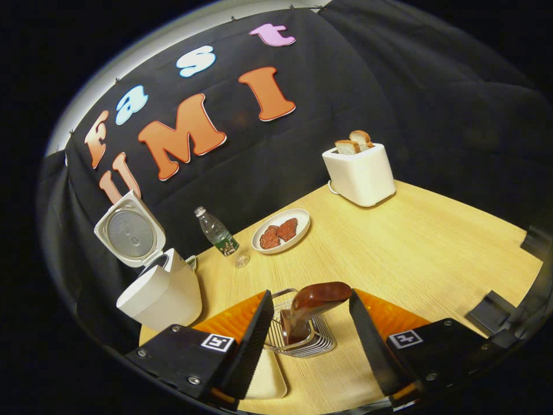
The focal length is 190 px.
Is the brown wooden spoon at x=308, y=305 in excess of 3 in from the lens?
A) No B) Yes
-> B
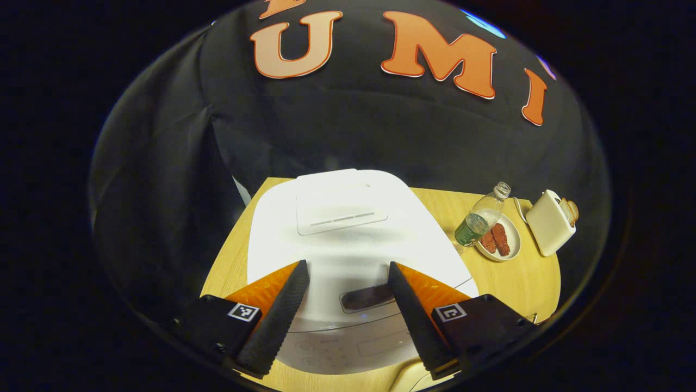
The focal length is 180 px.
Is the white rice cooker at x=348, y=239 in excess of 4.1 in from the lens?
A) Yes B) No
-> A
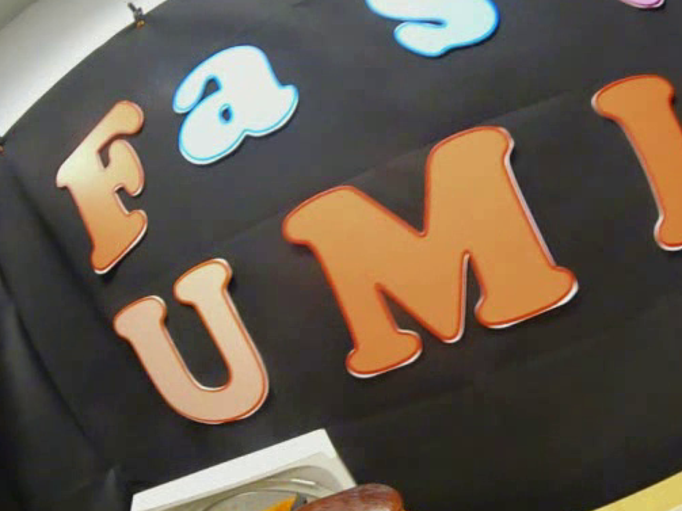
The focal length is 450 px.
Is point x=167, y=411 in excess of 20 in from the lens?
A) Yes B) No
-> A
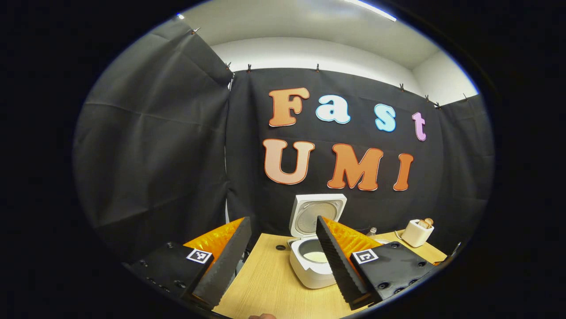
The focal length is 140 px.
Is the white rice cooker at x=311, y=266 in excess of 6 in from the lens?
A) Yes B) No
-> A
